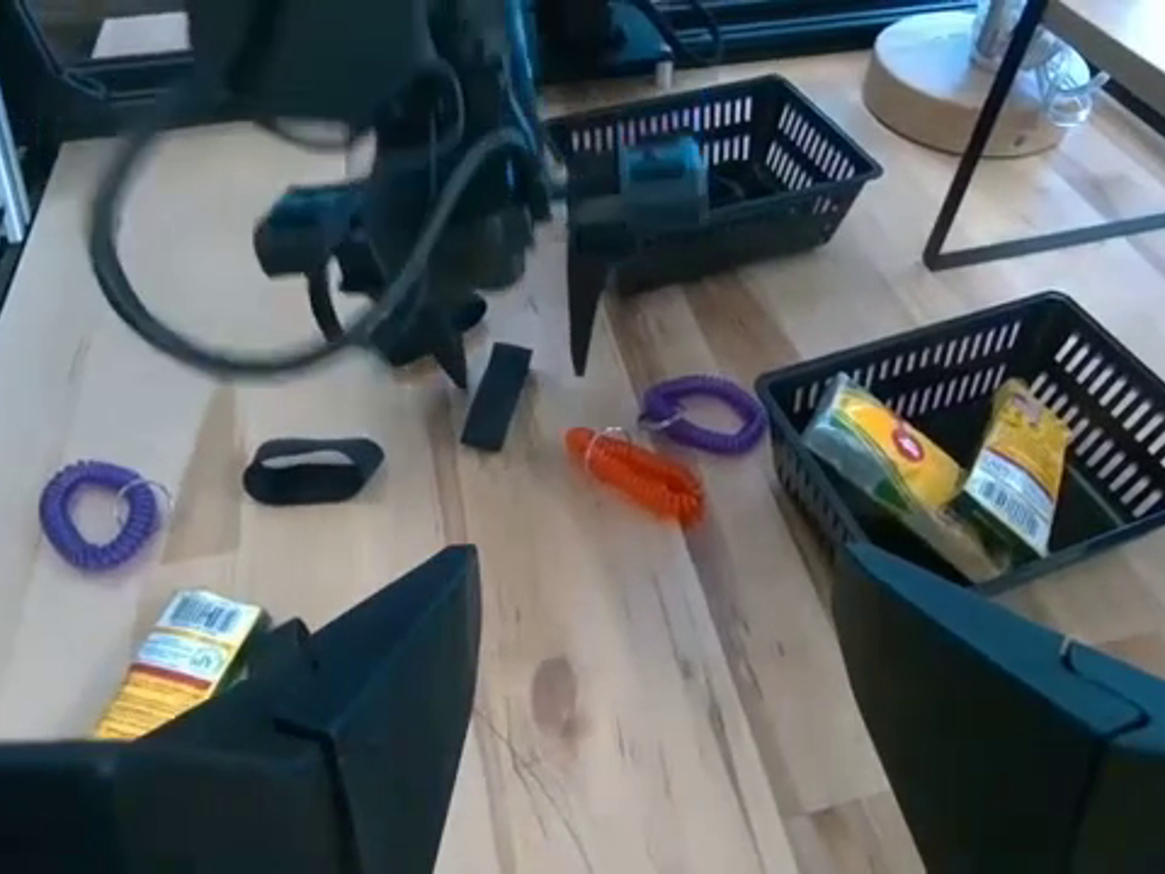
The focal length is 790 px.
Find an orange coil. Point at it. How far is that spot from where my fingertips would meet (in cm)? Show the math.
Where the fingertips would meet: pixel (675, 570), depth: about 10.9 cm
Orange coil: pixel (656, 481), depth: about 34.1 cm
Ahead = object depth - fingertip depth = 34.1 - 10.9 = 23.2 cm
Right of the fingertips: about 1.4 cm
Down from the fingertips: about 0.1 cm
Straight-line distance = sqrt(ahead^2 + right^2 + down^2) = sqrt(23.2^2 + 1.4^2 + 0.1^2) = 23.2 cm
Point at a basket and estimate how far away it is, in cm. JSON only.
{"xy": [790, 219], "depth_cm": 41.3}
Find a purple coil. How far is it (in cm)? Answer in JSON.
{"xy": [88, 474], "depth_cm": 34.1}
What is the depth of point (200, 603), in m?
0.294
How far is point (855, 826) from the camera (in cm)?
26.0
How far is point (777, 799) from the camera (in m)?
0.266
